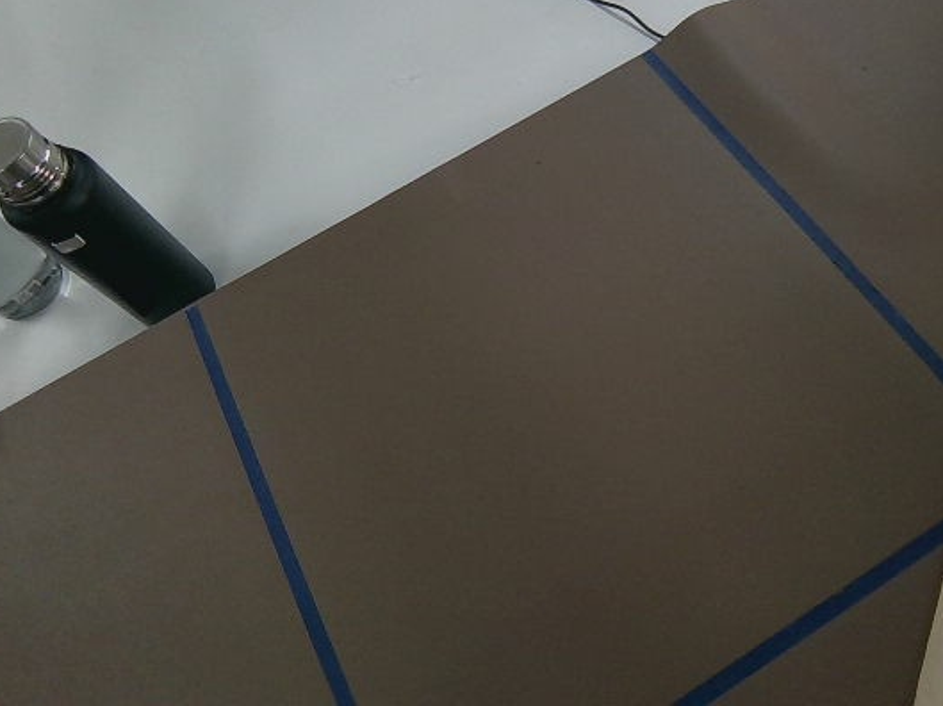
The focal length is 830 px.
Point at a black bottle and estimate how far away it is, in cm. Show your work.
Pixel: (56, 193)
Opposite edges: (60, 258), (115, 183)
Apparent span = √((115 - 60)² + (258 - 183)²) = 93 px
True span ≈ 6.5 cm
Depth = focal length · true span / apparent span = 830 · 6.5 / 93 = 58.0 cm
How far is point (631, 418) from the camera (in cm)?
52.1
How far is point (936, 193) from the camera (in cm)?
56.3
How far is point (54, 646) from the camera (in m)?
0.505
